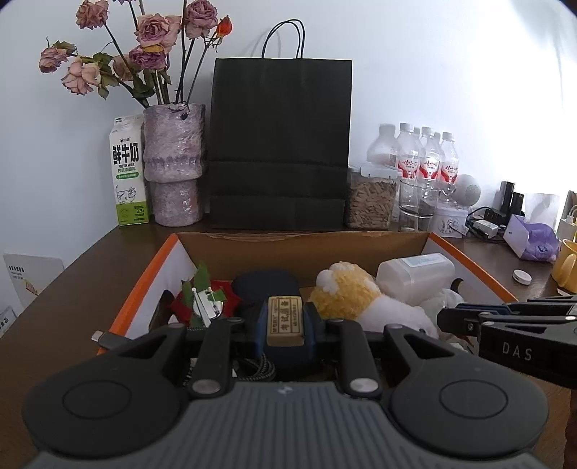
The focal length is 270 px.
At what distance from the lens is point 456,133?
556 millimetres

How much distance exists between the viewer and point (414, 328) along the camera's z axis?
18.7 centimetres

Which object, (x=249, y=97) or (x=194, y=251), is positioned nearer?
(x=194, y=251)

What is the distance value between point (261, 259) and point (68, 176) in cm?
66.0

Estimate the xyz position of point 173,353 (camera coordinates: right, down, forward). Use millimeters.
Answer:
(-36, 36, 76)

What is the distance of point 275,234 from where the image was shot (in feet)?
1.026

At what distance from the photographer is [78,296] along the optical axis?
280 millimetres

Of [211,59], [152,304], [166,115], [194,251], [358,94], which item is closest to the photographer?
[152,304]

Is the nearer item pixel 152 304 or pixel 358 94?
pixel 152 304

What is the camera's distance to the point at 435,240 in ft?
1.038

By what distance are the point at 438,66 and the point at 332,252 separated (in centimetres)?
57.6

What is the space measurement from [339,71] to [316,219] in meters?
0.284

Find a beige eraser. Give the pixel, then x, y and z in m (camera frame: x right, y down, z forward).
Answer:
[284, 316], at (-0.001, 0.036, 0.125)

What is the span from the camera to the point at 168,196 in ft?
1.615

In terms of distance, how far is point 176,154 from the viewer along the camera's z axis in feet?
1.472

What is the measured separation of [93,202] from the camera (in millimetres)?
591

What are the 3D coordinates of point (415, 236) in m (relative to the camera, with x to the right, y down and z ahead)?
(0.172, -0.006, 0.330)

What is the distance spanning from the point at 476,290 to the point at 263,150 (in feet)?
1.328
